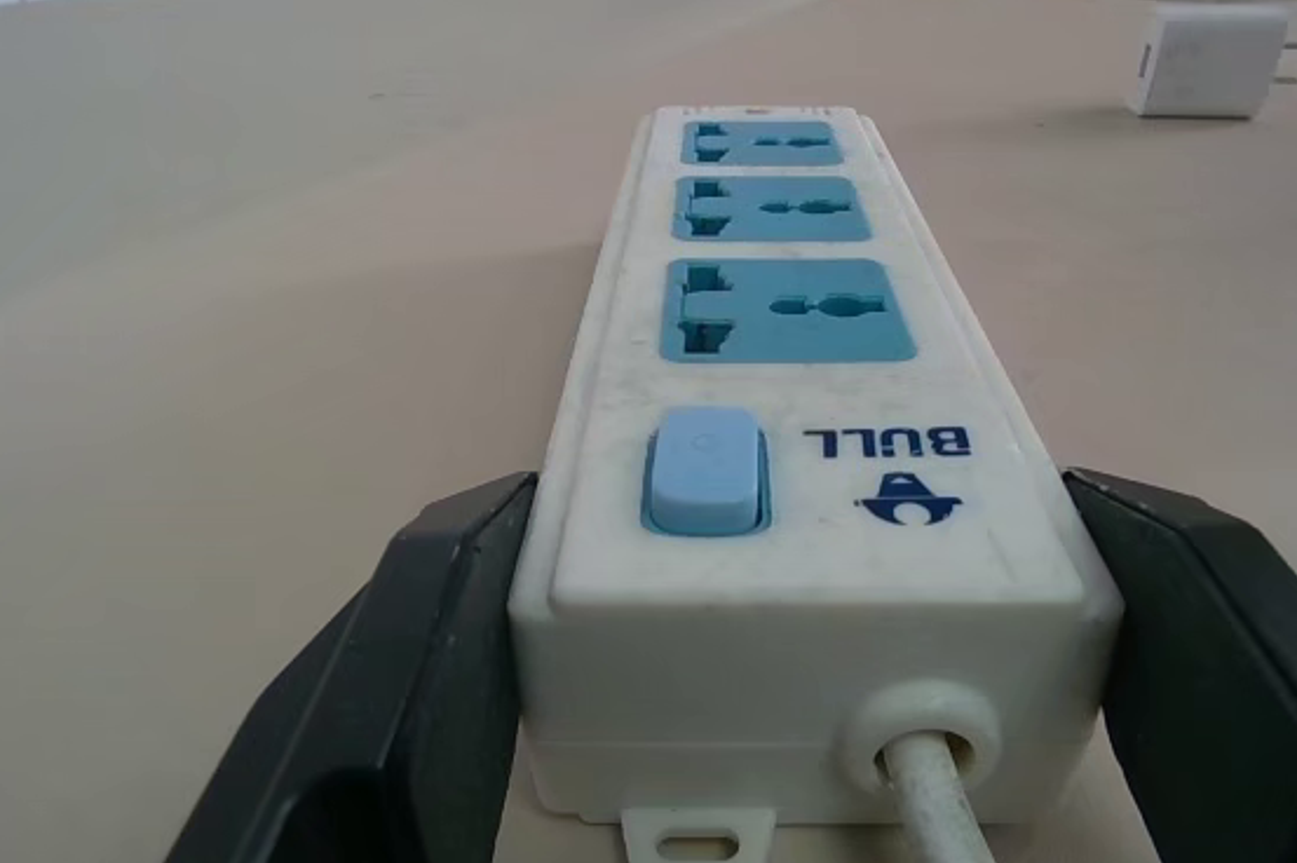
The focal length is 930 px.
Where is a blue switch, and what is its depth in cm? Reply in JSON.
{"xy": [702, 486], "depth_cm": 9.1}
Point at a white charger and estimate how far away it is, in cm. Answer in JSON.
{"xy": [1209, 64], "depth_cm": 33.5}
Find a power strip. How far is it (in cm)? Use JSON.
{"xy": [807, 549], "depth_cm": 8.8}
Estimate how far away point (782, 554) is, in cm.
8.7
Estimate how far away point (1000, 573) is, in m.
0.08
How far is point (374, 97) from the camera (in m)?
0.37
